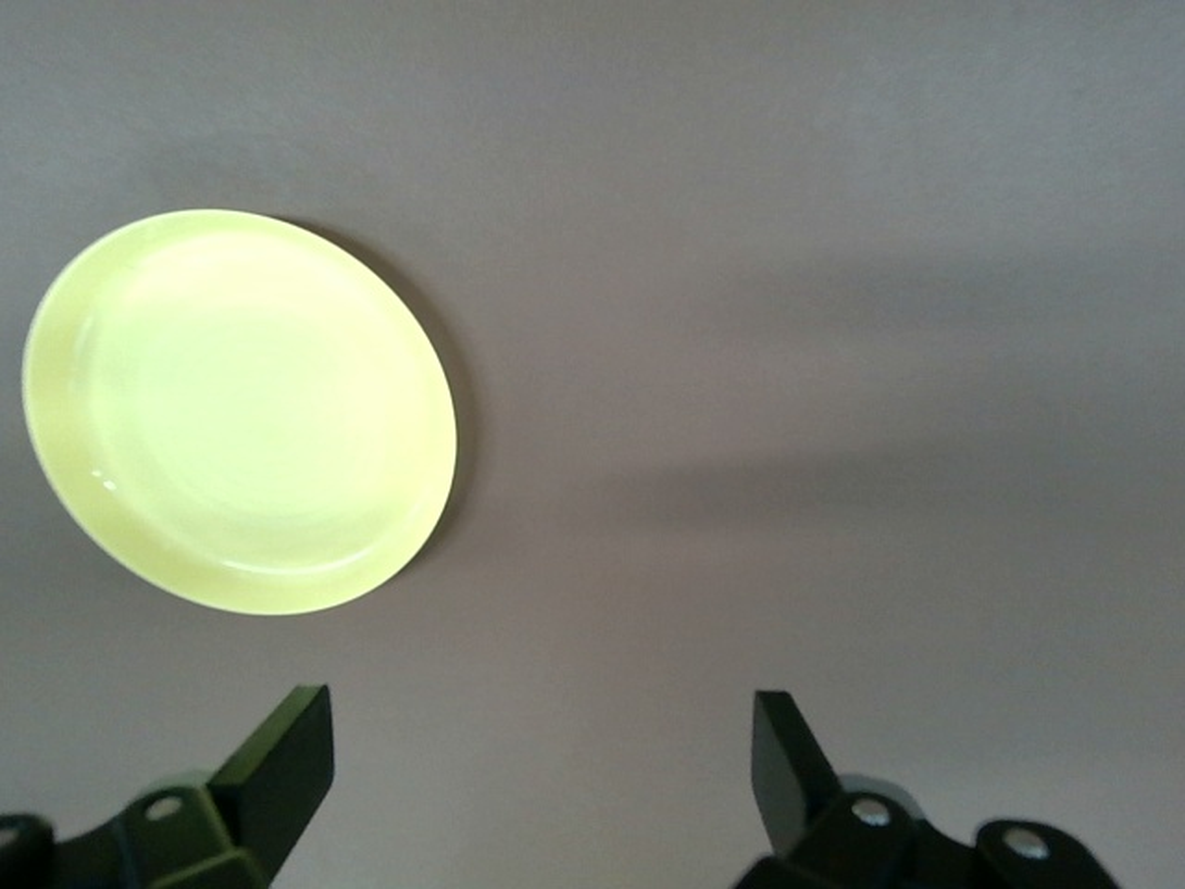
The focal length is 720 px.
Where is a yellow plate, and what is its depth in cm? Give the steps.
Pixel: (241, 417)
Edge pixels: (38, 311), (440, 512)
Apparent size = sqrt((440 - 38)**2 + (512 - 311)**2) = 449 px
Physical size ~ 18.6 cm
Depth = focal length * physical size / apparent size = 720 * 18.6 / 449 = 29.8 cm
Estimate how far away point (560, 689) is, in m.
0.378
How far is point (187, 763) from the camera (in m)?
0.389
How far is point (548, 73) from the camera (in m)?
0.285
